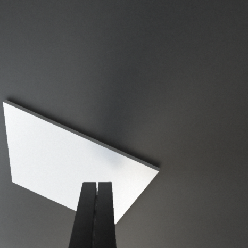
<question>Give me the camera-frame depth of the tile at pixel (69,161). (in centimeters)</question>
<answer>14.9 centimeters</answer>
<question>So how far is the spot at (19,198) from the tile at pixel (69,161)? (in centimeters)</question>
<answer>11.8 centimeters</answer>
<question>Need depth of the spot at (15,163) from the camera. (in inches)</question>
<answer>6.8 inches</answer>
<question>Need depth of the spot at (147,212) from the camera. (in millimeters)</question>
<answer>169 millimeters</answer>
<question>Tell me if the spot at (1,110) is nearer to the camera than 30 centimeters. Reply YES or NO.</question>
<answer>YES</answer>
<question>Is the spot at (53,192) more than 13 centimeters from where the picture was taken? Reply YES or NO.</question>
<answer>YES</answer>
